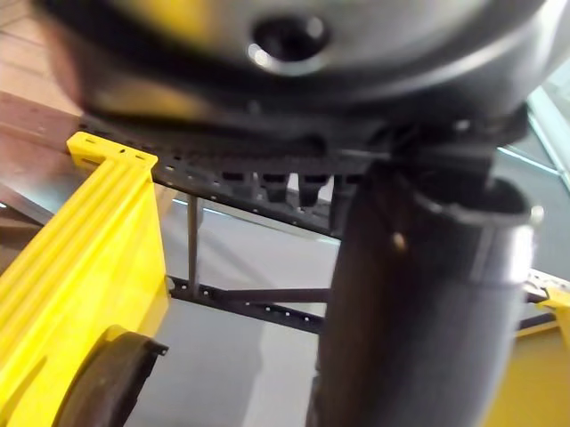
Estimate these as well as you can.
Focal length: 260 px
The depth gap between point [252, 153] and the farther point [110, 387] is 233 mm.
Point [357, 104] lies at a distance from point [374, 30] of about 12 mm.
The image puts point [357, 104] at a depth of 51 mm.
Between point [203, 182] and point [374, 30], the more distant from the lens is point [203, 182].
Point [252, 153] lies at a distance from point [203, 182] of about 292 mm.
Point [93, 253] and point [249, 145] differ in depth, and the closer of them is point [249, 145].
